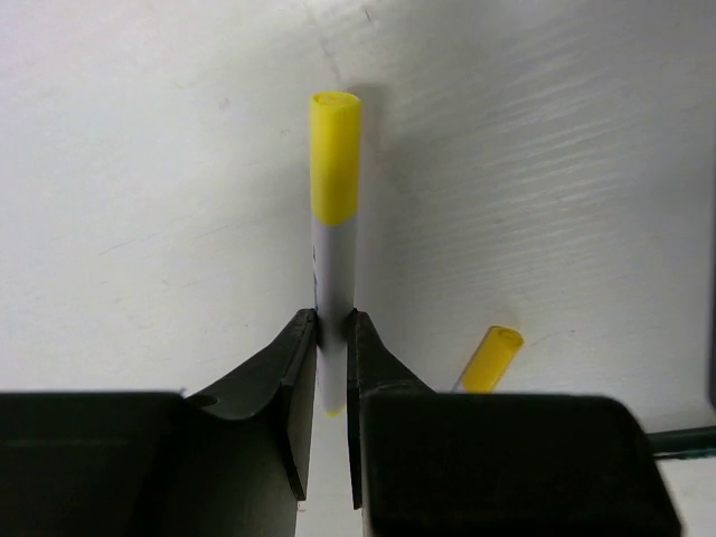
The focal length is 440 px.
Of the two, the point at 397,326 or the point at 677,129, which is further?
the point at 397,326

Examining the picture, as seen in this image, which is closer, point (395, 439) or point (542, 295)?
point (395, 439)

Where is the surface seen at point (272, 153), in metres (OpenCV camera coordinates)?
(-0.025, -0.039, 0.144)

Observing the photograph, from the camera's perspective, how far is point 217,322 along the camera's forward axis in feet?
0.62

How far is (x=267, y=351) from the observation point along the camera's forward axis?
10.4cm

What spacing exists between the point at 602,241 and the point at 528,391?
7.2 cm

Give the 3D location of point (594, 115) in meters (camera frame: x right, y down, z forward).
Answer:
(0.069, -0.044, 0.122)

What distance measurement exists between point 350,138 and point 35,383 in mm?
237

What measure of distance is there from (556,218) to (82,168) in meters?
0.17

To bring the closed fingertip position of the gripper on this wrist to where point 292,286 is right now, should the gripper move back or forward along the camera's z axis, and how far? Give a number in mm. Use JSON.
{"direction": "forward", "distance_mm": 23}

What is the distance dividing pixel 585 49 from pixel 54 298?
226mm

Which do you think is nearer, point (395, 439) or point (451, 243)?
point (395, 439)

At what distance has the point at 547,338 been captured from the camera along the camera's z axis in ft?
0.54

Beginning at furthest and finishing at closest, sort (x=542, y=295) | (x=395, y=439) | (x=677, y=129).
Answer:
(x=542, y=295) > (x=677, y=129) > (x=395, y=439)

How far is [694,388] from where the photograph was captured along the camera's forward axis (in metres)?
0.17

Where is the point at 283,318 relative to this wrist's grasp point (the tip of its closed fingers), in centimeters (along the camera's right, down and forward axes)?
(-2.2, 0.2, 3.3)

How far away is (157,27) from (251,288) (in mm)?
94

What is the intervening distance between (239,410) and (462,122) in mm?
103

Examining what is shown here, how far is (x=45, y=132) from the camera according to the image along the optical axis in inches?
6.03

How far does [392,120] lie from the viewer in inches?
5.20

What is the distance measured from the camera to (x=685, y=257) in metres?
0.14

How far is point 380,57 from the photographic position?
0.12 metres

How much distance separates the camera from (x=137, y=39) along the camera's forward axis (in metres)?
0.13

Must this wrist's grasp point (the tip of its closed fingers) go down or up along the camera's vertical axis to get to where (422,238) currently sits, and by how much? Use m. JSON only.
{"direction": "up", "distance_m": 0.028}

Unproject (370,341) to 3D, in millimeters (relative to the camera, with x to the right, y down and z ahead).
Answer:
(5, 17, 110)

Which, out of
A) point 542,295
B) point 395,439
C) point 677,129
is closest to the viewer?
point 395,439

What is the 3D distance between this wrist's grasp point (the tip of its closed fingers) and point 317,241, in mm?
32
